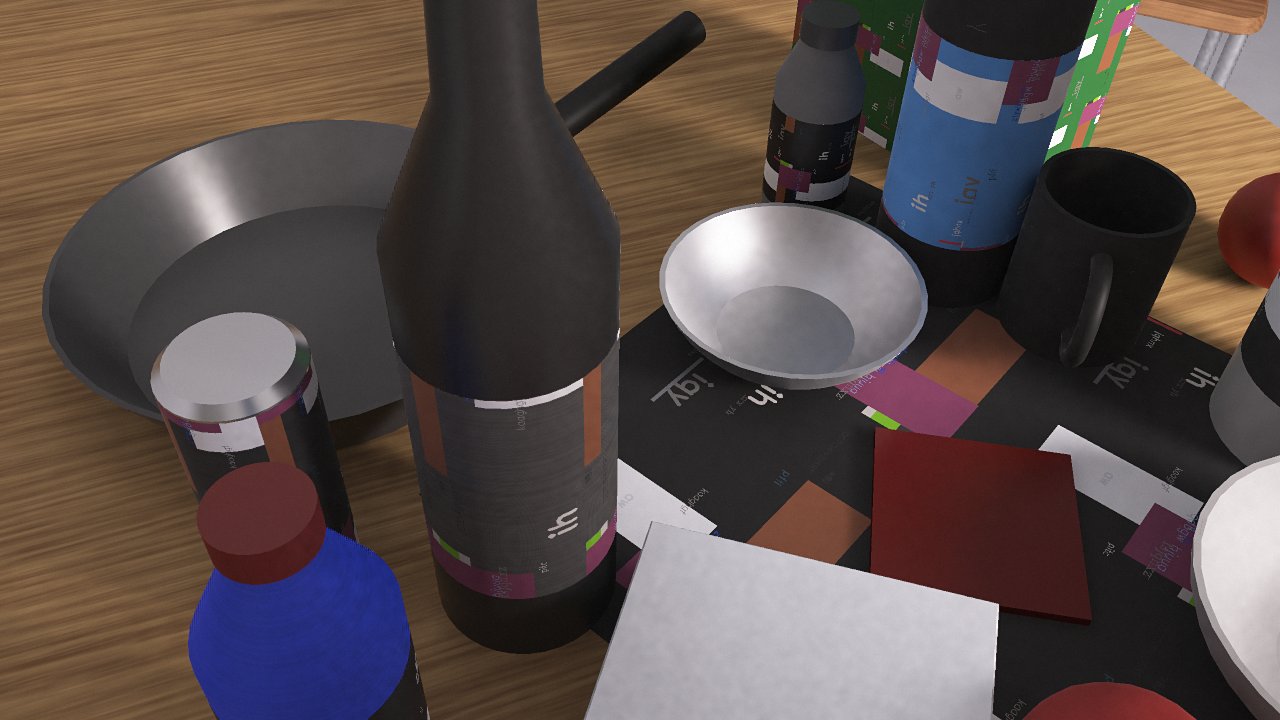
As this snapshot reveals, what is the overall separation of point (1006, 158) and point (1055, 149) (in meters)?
0.11

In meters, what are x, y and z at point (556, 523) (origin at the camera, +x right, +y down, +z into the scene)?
(-0.030, 0.058, 0.401)

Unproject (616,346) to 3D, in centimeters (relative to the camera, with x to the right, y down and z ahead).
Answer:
(-0.8, -0.5, 37.5)

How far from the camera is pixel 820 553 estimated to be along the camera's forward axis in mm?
495

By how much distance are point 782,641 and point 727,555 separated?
0.04 meters

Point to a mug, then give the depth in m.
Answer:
(1093, 255), 0.534 m

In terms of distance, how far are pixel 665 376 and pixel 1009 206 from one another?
19.4cm

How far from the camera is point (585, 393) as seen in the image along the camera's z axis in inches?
14.37

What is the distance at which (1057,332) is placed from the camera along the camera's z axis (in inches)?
22.49

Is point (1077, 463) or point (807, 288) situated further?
point (807, 288)

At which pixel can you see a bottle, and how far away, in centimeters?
(816,111), 59.6 centimeters

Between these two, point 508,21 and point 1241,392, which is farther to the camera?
point 1241,392

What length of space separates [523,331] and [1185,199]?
377 mm

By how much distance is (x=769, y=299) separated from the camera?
60.8cm

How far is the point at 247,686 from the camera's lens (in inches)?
11.91

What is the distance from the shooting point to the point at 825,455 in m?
0.54

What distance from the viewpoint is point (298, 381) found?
0.38m

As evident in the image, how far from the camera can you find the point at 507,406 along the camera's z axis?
352 mm
